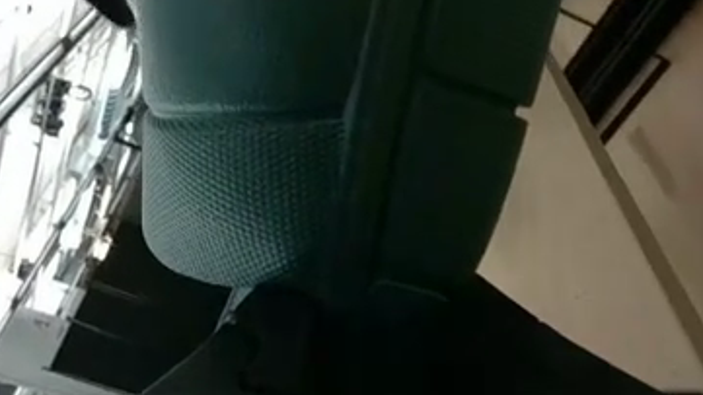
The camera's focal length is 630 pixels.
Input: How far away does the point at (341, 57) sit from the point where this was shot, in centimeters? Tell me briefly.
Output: Looking through the camera, the point at (341, 57) is about 7.2 cm away.
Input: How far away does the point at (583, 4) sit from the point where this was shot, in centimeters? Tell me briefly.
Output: Looking through the camera, the point at (583, 4) is about 65.0 cm away.
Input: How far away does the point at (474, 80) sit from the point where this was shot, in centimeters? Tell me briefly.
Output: Looking through the camera, the point at (474, 80) is about 7.5 cm away.
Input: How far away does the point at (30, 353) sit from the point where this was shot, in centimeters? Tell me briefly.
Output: Looking through the camera, the point at (30, 353) is about 493.5 cm away.
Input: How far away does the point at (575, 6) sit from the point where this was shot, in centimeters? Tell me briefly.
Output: Looking through the camera, the point at (575, 6) is about 66.7 cm away.
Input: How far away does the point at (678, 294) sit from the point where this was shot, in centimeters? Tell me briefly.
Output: Looking through the camera, the point at (678, 294) is about 23.3 cm away.
